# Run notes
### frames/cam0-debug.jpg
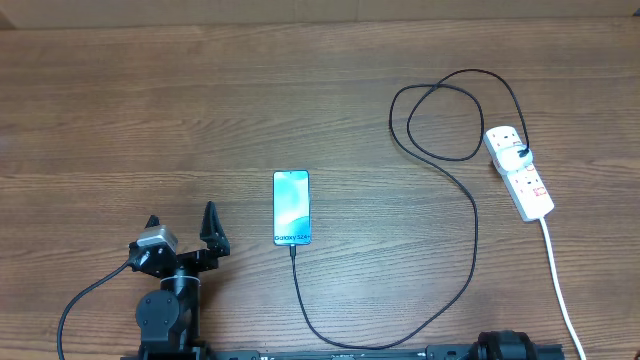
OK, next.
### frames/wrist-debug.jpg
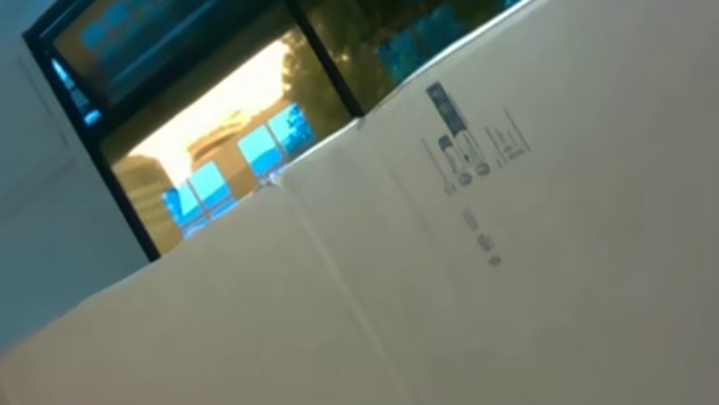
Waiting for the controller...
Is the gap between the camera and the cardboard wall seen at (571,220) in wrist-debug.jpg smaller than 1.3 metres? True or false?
True.
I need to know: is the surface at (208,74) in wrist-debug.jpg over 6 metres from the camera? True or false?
False.
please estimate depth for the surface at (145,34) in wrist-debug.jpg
The depth is 3.20 metres.
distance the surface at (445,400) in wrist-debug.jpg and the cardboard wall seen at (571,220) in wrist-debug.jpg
Around 0.28 metres.
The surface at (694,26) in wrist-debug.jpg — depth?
0.69 metres from the camera.
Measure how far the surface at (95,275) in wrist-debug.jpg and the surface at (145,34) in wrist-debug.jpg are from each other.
Close to 1.29 metres.
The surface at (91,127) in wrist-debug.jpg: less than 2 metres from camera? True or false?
False.
